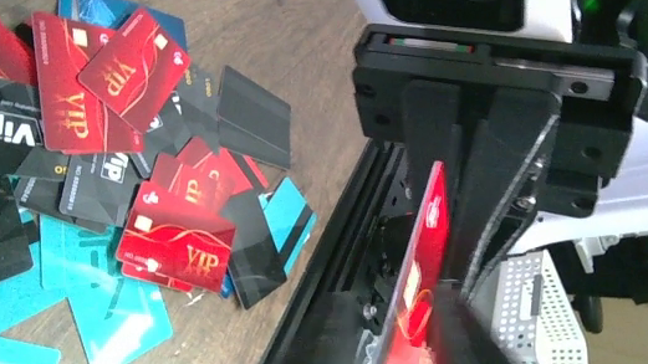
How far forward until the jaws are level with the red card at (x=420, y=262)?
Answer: 0.016 meters
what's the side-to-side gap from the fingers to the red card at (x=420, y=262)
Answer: right by 0.006 meters
